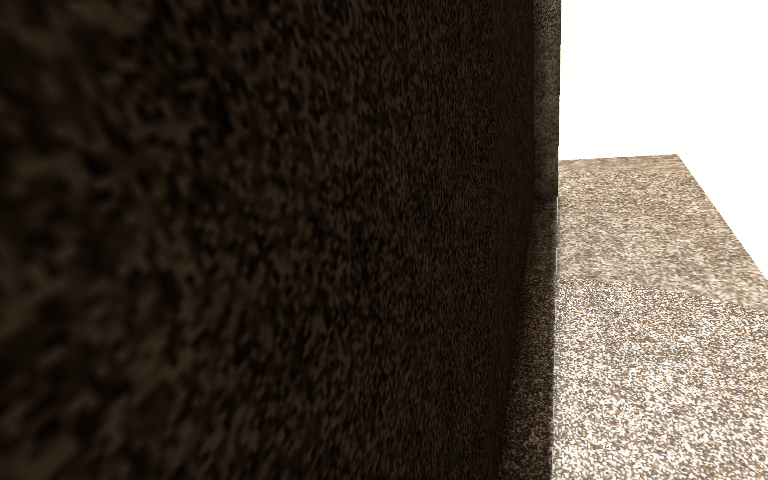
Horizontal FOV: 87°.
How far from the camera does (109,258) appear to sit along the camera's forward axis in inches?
5.08

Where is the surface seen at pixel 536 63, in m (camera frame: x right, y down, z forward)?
(0.804, -0.931, 2.155)

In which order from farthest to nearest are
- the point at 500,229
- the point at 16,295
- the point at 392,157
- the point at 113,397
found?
the point at 500,229 > the point at 392,157 > the point at 113,397 > the point at 16,295

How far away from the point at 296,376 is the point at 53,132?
158 millimetres

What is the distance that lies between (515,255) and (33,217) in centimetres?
139.8

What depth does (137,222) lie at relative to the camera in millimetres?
137

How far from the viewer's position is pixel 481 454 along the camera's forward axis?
809mm

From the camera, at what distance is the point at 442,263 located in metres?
0.506

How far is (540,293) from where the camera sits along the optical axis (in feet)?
5.502

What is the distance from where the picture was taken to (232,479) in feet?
0.592

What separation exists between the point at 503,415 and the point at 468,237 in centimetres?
73.4

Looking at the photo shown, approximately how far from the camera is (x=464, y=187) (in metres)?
0.616

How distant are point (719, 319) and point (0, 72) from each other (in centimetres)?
181.0

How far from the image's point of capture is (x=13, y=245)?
10.6cm

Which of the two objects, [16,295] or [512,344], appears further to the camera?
[512,344]

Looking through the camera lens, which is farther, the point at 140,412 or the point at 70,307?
the point at 140,412

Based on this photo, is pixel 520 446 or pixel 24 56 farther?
pixel 520 446

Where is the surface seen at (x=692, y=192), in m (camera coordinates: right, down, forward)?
(1.661, -0.256, 2.200)

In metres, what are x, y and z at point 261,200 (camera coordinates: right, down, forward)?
(-0.058, -0.019, 0.195)

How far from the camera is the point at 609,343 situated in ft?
4.529

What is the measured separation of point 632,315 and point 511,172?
2.437 ft

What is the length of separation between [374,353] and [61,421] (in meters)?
0.223

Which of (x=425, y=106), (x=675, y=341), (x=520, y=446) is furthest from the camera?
(x=675, y=341)
